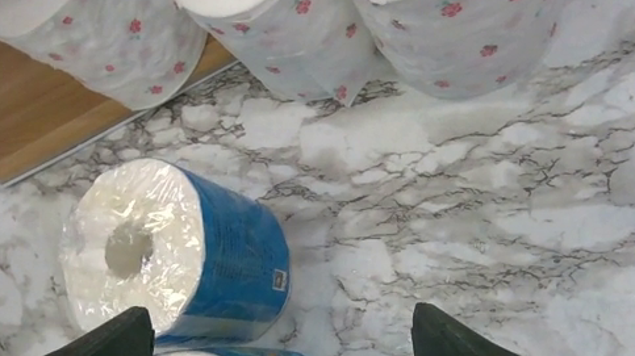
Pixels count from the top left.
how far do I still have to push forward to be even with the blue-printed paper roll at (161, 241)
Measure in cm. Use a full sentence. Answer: To be level with the blue-printed paper roll at (161, 241), the gripper must still advance 10.6 centimetres.
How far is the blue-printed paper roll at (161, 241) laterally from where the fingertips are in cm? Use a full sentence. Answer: Seen from the wrist camera, the blue-printed paper roll at (161, 241) is offset from the fingertips by 6.9 centimetres left.
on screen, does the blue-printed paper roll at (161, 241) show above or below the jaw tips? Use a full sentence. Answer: The blue-printed paper roll at (161, 241) appears above the jaw tips in the picture.
